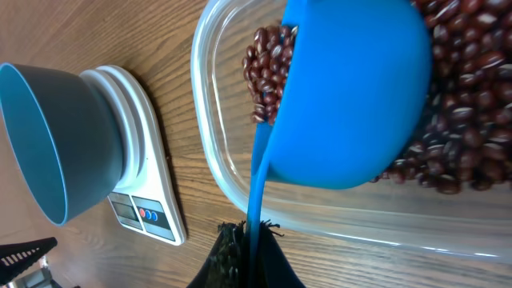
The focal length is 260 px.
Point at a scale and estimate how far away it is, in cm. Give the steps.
Position in the image: (141, 198)
Endpoints: (109, 66), (152, 237)
Apparent span = sqrt((152 - 109)^2 + (237 - 66)^2) = 176 px
Physical span: about 21.7 cm
Depth = focal length * physical span / apparent span = 260 * 21.7 / 176 = 32.1 cm
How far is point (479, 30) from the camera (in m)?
0.095
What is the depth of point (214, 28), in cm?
12.4
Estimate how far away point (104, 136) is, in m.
0.247
